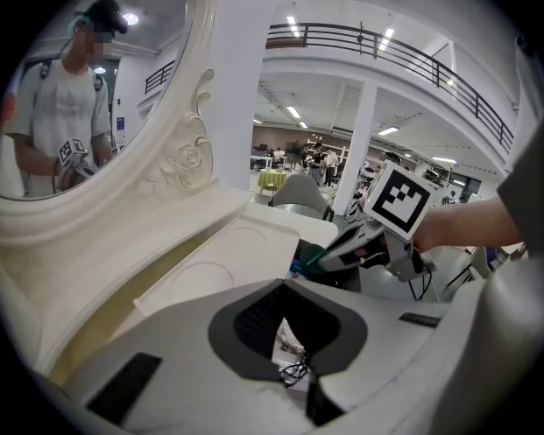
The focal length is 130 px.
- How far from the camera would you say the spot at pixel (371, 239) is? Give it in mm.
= 138
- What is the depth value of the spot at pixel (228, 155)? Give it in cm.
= 43.0
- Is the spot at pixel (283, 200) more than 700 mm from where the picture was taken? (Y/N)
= Y.
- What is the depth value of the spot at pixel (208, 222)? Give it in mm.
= 242
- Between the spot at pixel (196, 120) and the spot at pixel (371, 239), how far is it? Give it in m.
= 0.414
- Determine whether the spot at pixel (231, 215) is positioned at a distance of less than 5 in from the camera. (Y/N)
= N.
